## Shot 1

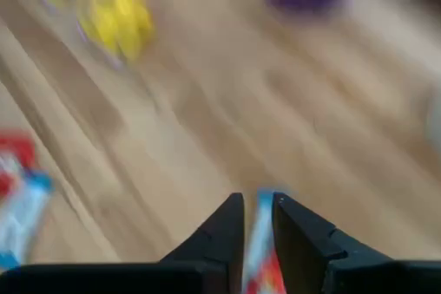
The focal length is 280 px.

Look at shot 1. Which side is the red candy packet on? left
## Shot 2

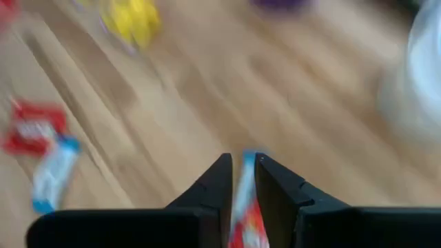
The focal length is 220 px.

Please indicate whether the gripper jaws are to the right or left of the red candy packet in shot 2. right
